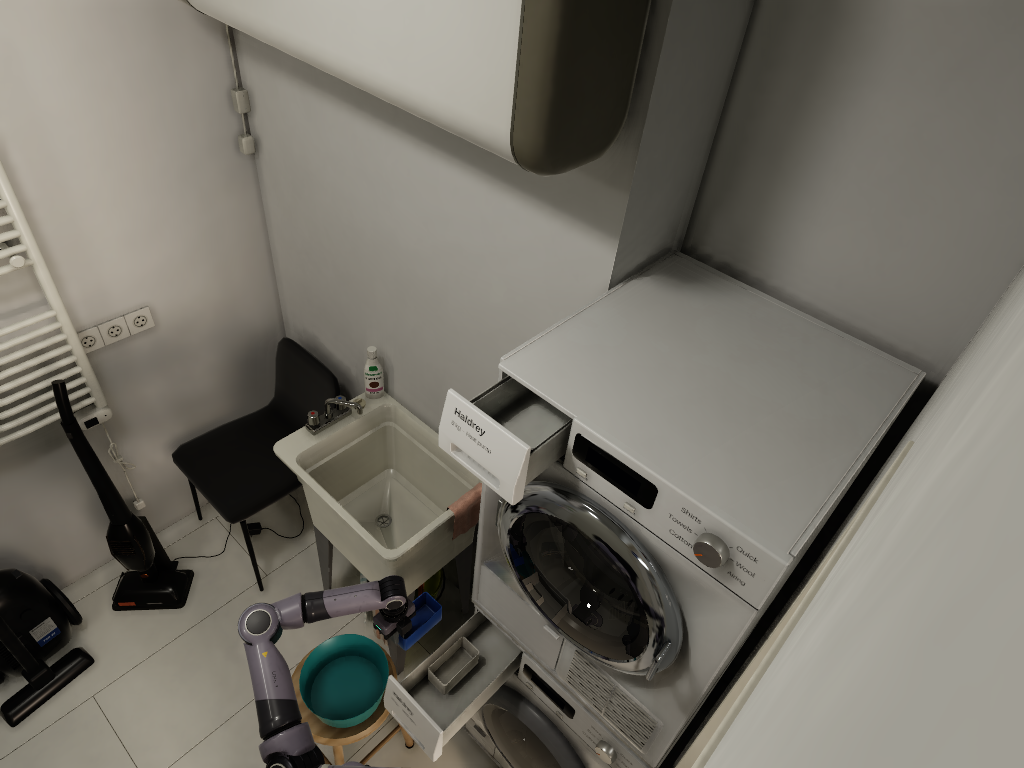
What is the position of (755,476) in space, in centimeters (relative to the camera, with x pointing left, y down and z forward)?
(-39.4, 15.0, 108.1)

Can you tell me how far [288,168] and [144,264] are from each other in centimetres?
57.2

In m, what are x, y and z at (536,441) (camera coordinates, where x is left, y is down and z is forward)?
(-0.046, 0.107, 1.247)

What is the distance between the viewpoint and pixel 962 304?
1279 millimetres

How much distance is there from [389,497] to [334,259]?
876 millimetres

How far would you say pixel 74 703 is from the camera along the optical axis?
2.320 metres

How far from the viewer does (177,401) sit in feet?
8.436

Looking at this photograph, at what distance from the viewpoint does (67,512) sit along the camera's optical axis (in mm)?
2461

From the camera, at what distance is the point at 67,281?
2040mm

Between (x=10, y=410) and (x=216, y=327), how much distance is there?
0.712 meters

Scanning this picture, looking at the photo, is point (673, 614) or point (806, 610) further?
point (673, 614)

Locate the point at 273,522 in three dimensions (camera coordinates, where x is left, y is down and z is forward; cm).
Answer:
(104.8, 60.9, 293.5)

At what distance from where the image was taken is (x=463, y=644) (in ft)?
6.010

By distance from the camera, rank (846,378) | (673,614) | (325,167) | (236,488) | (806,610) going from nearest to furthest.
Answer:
(806,610)
(673,614)
(846,378)
(325,167)
(236,488)

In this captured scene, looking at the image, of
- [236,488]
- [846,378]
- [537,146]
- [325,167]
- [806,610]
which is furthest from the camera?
[236,488]

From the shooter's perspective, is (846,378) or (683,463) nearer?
(683,463)

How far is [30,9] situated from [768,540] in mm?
2051

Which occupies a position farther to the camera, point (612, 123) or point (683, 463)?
point (612, 123)

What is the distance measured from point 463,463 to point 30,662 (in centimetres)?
200.9

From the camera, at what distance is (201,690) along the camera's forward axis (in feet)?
7.840

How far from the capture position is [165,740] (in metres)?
2.261

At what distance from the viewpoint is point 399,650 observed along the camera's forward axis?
7.809ft

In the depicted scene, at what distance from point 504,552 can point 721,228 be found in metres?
0.892
